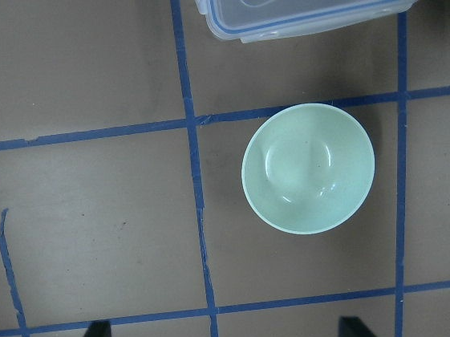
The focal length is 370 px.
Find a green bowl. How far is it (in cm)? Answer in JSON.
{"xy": [307, 168], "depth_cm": 43.3}
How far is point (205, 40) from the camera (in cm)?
40.3
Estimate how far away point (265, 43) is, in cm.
40.4
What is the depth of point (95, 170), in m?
0.44
